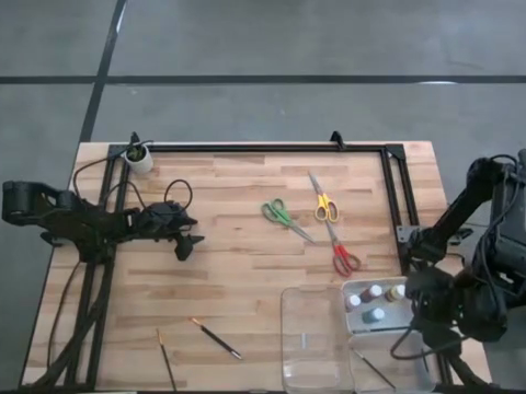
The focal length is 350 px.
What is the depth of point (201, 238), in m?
1.04
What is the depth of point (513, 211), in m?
0.58
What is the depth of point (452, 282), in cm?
61.7
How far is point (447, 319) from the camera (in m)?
0.64
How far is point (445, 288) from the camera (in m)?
0.63
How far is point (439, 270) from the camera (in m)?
0.72
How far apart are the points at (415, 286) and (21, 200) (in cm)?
76.5
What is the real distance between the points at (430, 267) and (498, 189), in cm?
19.8
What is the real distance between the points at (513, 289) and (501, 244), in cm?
7.3
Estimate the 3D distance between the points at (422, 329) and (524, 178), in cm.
33.0
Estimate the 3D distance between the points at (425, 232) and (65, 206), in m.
0.86
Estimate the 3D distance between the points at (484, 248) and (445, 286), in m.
0.12
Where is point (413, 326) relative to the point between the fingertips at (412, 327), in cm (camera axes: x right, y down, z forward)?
-0.4, -0.7, -1.4
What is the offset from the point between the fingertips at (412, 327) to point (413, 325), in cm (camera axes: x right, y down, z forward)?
-0.6, -1.1, -1.7
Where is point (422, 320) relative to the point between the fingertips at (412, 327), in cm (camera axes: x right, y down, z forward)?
-1.5, -4.0, -7.0
